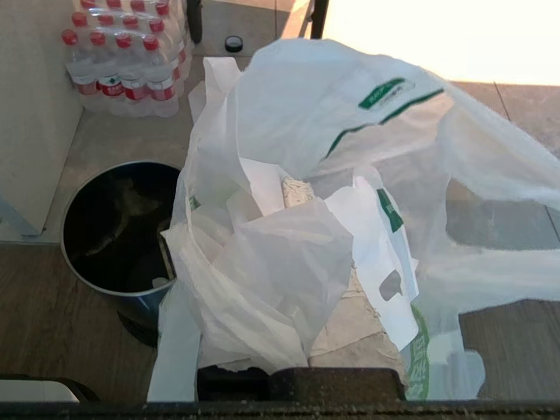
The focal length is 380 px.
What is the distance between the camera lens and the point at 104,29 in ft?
2.668

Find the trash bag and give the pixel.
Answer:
[290,233]

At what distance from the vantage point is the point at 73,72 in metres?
0.845

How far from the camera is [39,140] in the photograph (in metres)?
0.746

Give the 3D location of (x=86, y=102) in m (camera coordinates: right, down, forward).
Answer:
(-0.496, -0.275, 0.919)

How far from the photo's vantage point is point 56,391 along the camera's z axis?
1.396ft

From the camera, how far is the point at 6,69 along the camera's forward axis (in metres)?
0.638

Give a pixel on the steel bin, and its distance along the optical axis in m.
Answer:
(121,227), 0.607 m

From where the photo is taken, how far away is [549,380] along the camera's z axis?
764mm

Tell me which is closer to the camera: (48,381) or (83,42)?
(48,381)

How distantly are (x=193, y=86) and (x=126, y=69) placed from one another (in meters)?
0.218

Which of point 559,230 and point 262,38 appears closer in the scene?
point 559,230

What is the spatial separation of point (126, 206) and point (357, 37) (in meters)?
0.930

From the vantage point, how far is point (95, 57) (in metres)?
0.818

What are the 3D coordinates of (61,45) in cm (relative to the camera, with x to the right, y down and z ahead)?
(-50.3, -37.8, 82.2)

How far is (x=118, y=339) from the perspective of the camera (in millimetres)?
685

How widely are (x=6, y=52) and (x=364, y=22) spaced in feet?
3.319

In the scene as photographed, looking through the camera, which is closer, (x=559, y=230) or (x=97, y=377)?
(x=97, y=377)

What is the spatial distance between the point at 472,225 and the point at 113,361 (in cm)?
80.8
